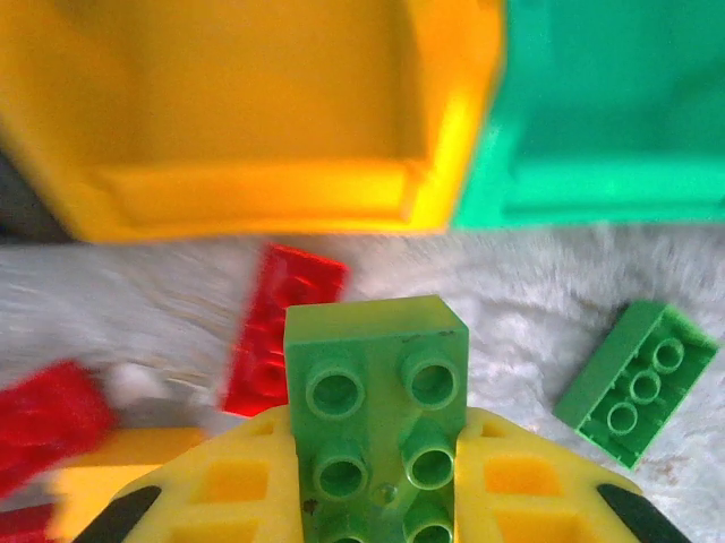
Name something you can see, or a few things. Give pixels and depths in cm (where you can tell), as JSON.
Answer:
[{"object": "green brick", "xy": [375, 373], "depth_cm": 7.1}, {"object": "red brick", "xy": [278, 328]}]

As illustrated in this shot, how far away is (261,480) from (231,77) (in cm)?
15.4

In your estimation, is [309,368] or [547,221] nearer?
[309,368]

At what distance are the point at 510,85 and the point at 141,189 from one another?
4.50 inches

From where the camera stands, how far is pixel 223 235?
17.8 centimetres

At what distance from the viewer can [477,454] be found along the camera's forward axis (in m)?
0.070

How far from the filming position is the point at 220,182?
14.0 centimetres

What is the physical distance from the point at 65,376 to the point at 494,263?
174 mm

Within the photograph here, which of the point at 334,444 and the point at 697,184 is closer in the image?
the point at 334,444

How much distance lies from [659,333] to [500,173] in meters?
0.112

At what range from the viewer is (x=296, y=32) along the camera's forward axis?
0.566ft

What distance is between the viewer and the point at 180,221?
152 mm

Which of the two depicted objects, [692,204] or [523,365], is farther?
[523,365]

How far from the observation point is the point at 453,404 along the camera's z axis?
0.245ft

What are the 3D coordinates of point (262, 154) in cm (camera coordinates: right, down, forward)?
(-4.1, -4.6, 17.4)

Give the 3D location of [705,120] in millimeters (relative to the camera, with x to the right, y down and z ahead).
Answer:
(139, -63, 181)

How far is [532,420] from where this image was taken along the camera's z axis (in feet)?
0.649

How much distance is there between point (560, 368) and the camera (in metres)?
0.198
